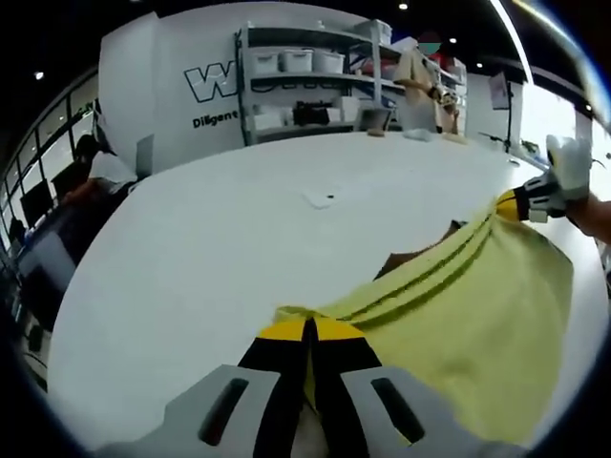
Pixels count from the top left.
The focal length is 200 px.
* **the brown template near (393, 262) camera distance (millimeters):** 168
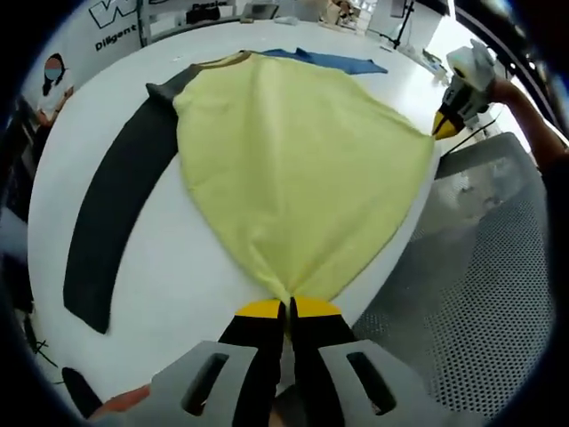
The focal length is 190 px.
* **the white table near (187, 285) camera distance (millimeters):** 114
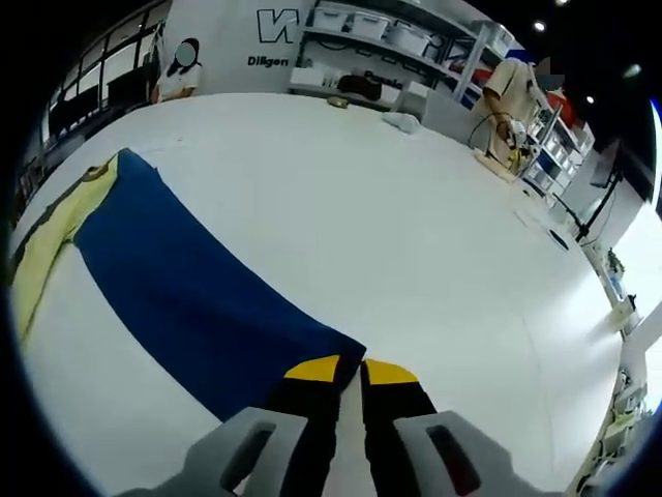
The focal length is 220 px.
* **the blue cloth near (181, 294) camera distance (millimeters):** 119
